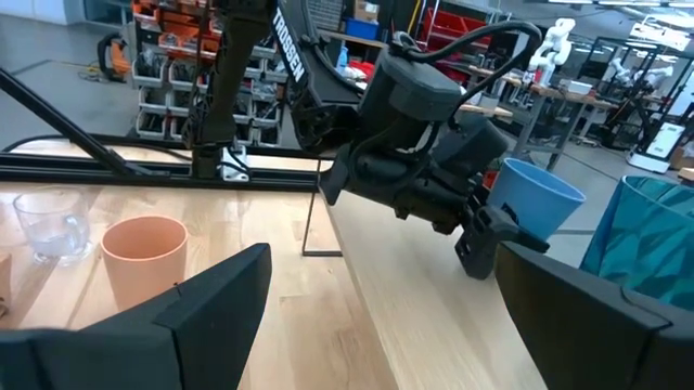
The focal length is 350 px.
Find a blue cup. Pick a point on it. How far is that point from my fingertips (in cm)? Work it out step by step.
Where the fingertips would meet: pixel (382, 256), depth ≈ 10.9 cm
Blue cup: pixel (538, 198), depth ≈ 31.8 cm
Ahead = object depth − fingertip depth = 31.8 − 10.9 = 20.9 cm
Right of the fingertips ≈ 16.3 cm
Down from the fingertips ≈ -1.7 cm
Total distance = √(ahead² + right² + down²) = √(20.9² + 16.3² + (-1.7)²) = 26.6 cm
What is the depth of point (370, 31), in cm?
440.7
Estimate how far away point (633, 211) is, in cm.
21.8
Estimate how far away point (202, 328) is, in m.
0.066
